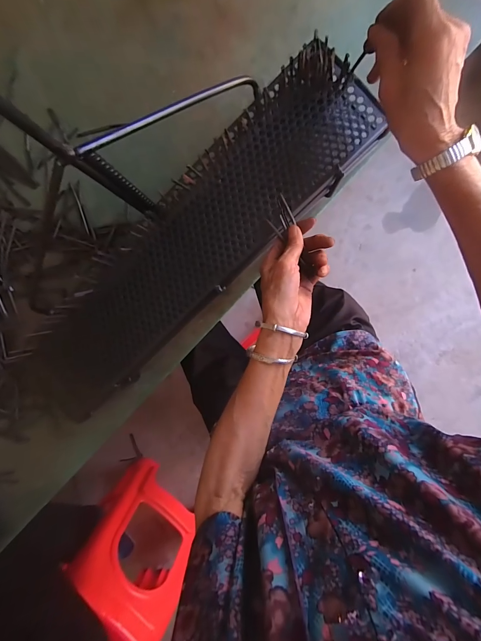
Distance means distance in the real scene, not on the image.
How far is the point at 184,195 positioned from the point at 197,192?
0.019m

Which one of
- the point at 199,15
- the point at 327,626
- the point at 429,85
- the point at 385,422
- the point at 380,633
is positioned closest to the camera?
the point at 380,633

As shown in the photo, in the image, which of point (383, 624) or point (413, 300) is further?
point (413, 300)

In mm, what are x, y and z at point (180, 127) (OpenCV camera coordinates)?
(-98, -313, 464)

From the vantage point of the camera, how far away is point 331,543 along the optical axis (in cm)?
22.0

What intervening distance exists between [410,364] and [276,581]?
1.046m

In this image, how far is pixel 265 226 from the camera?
0.379 m

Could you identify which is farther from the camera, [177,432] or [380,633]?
[177,432]

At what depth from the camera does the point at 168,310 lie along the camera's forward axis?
40.5cm

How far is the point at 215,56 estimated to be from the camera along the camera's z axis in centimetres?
45.6

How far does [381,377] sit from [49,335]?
20.25 inches

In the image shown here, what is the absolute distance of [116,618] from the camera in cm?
72.2

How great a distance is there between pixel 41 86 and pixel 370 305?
3.372 feet

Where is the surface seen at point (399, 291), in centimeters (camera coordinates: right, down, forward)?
(57.7, -10.4, 103.5)

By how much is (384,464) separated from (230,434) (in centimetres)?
16.2

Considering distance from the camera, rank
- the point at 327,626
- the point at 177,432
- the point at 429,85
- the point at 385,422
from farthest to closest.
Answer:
the point at 177,432 > the point at 385,422 > the point at 429,85 > the point at 327,626

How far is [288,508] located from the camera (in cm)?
27.6

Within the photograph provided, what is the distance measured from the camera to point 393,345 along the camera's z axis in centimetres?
103.9

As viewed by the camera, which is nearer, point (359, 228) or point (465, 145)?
point (465, 145)

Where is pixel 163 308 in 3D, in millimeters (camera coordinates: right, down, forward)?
(-110, -17, 405)

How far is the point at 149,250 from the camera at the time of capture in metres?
0.403

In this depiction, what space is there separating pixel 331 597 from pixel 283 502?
99 mm

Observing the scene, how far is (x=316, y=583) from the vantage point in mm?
201
